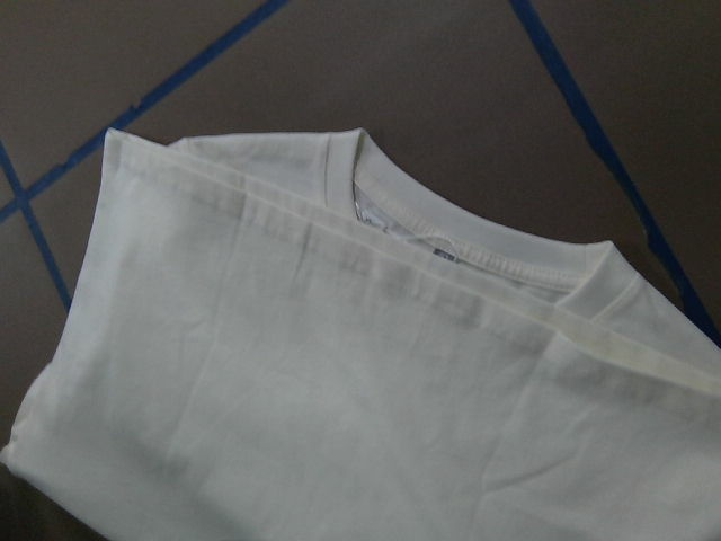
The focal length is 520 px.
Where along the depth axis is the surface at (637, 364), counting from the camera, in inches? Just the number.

11.4

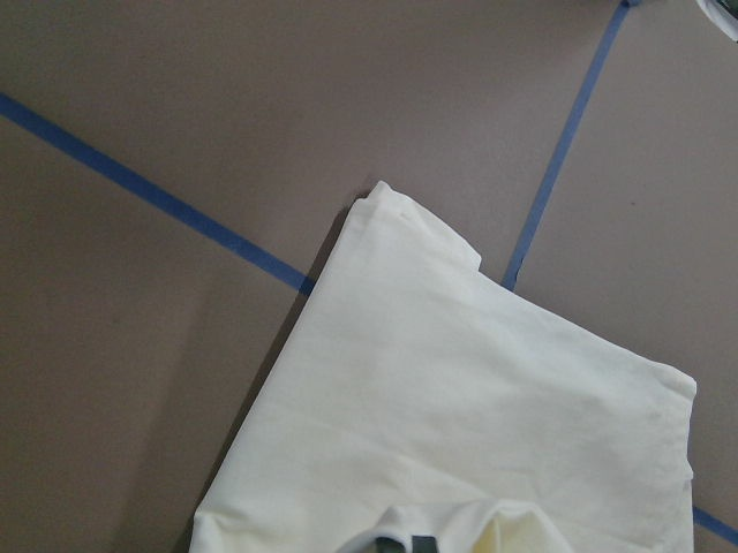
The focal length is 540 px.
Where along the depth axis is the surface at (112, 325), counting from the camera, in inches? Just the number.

10.7

